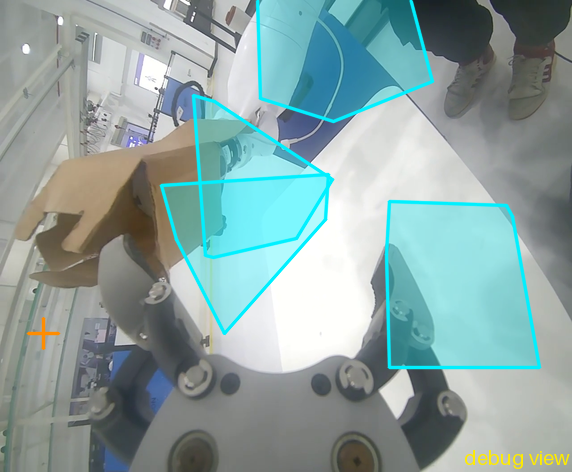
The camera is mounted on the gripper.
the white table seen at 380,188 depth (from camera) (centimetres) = 46.0
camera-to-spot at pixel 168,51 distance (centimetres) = 498.3
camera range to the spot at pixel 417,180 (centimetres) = 39.7
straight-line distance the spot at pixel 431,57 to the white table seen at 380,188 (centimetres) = 118.1
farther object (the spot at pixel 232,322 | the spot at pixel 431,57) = spot at pixel 232,322
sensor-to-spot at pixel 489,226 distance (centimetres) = 29.8
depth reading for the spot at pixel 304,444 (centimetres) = 4.7
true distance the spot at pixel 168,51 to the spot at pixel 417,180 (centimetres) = 704.9
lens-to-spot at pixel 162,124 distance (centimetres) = 411.4
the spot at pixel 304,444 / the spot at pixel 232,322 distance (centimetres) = 263.4
